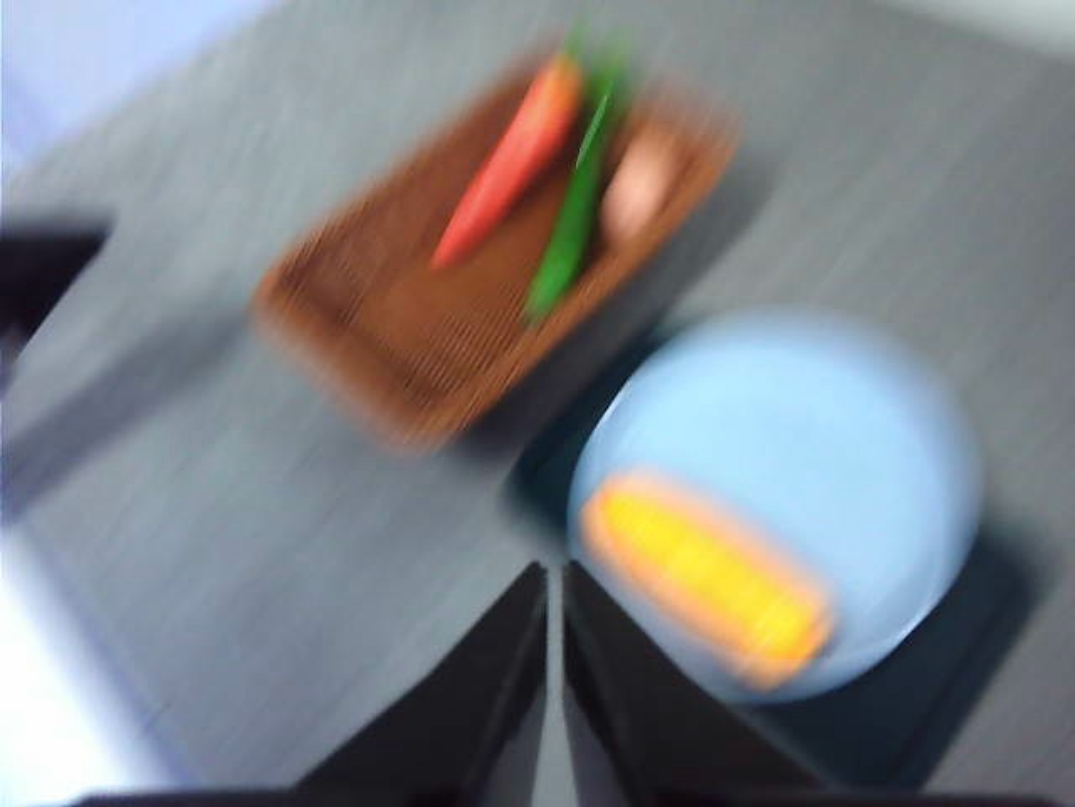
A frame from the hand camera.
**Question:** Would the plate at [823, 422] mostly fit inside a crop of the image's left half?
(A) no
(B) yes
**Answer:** A

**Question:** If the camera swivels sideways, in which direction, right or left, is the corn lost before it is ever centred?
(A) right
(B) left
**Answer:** B

